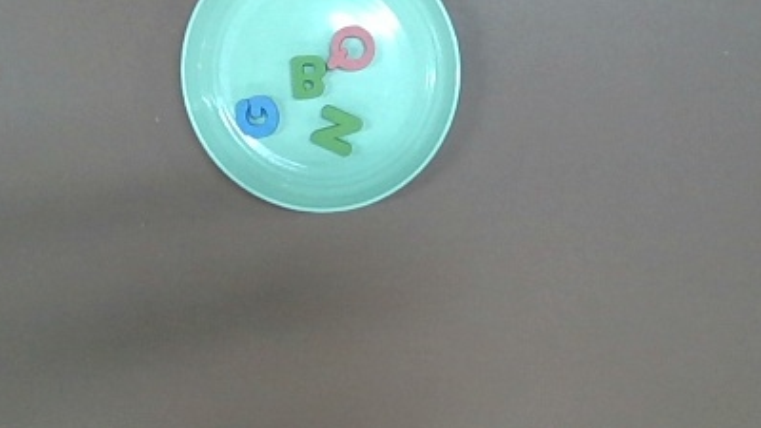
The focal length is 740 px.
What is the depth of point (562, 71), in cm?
54.5
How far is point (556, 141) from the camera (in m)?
0.553
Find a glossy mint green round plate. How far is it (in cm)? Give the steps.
Pixel: (320, 48)
Endpoints: (181, 72), (459, 72)
Size in the image = 459 − 181 = 278 px
Real size ≈ 19.7 cm
Depth = focal length × real size ÷ size in the image = 740 × 19.7 ÷ 278 = 52.4 cm
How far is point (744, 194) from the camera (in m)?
0.559
